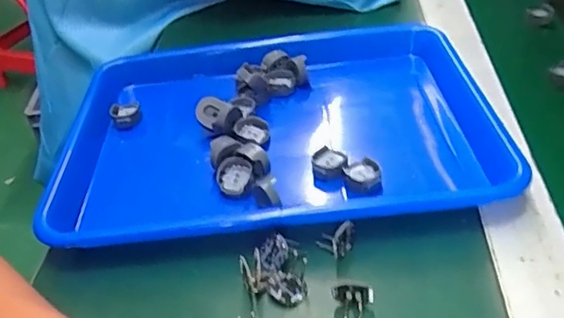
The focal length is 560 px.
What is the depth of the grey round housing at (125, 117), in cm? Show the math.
Edges: (109, 114), (141, 114)
Actual span ≈ 2.9 cm
Span in the image = 141 - 109 = 32 px
Distance = focal length × actual span / span in the image = 560 × 2.9 / 32 = 50.8 cm
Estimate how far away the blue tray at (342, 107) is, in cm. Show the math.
Edges: (34, 214), (528, 164)
Actual span ≈ 41.2 cm
Span in the image = √((528 - 34)² + (214 - 164)²) = 497 px
Distance = focal length × actual span / span in the image = 560 × 41.2 / 497 = 46.4 cm
